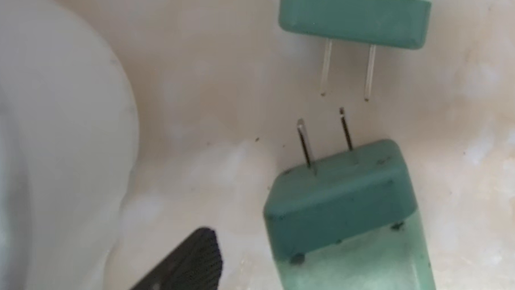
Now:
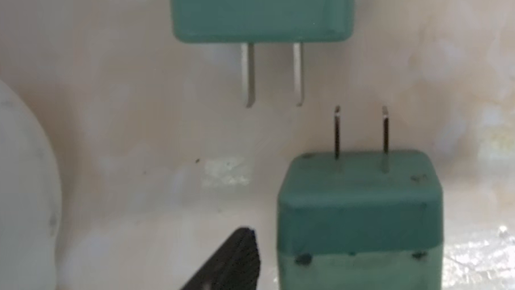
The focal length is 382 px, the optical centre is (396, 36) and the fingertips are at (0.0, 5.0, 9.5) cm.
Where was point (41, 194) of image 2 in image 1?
[127, 146]
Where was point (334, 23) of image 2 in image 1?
[414, 34]
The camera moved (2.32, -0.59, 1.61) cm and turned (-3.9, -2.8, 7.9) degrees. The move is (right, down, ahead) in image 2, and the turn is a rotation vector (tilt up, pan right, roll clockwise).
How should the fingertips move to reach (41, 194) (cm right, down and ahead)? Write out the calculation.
Same point in image 1: (127, 146)
Lens distortion: small
Without the rotation = (127, 146) rotated by (3.9, 2.8, -7.9) degrees = (174, 148)
Disparity in x = 174 - 41 = 133 px
Pixels from centre = 174 - 396 = -222 px
Depth = (focal length × move right - pixels from centre × move ahead) / disparity = (382 × 2.32 - (-222) × 1.61) / 133 = (886.24 - (-357.42)) / 133 = 1243.66 / 133 = 9.4 cm
Right of the camera ≈ -8.8 cm
Down from the camera ≈ 3.6 cm
Offset = (right, down, depth) - fingertips = (-8.8, 3.6, 9.4) - (0.0, 5.0, 9.5) = (-8.8, -1.4, -0.1) cm
Between the fingers? no
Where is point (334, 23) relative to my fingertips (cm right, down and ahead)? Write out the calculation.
Same point in image 1: (414, 34)
Lens distortion: small
Without the rotation = (414, 34) rotated by (3.9, 2.8, -7.9) degrees = (431, 4)
Disparity in x = 431 - 334 = 97 px
Pixels from centre = 431 - 396 = 35 px
Depth = (focal length × move right - pixels from centre × move ahead) / disparity = (382 × 2.32 - 35 × 1.61) / 97 = (886.24 - 56.35) / 97 = 829.89 / 97 = 8.6 cm
Right of the camera = (x - centre x) × depth / focal length = (334 - 396) × 8.6 / 382 = -1.4 cm
Down from the camera = (y - centre y) × depth / focal length = (23 - 36) × 8.6 / 382 = -0.3 cm
Offset = (right, down, depth) - fingertips = (-1.4, -0.3, 8.6) - (0.0, 5.0, 9.5) = (-1.4, -5.3, -0.9) cm
Between the fingers? no
